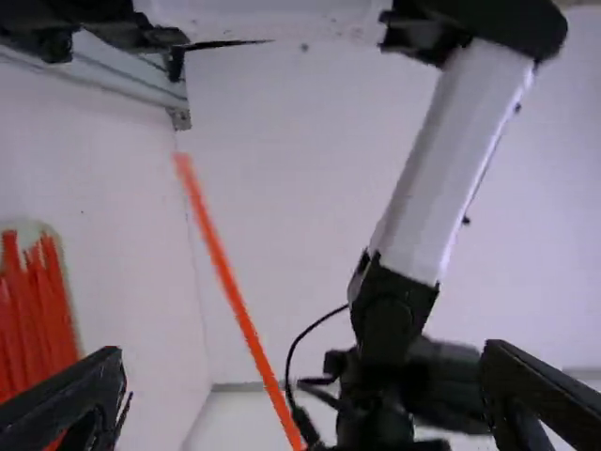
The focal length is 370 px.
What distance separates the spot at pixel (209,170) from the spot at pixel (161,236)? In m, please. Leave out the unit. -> 0.190
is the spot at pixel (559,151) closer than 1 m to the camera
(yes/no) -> Yes.
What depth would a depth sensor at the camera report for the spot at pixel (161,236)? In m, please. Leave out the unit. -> 0.694
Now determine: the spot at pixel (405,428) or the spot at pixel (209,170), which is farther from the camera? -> spot at pixel (209,170)
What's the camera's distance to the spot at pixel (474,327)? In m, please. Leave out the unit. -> 0.849
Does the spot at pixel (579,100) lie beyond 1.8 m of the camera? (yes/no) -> No.
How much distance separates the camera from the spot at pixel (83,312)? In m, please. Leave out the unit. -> 0.464
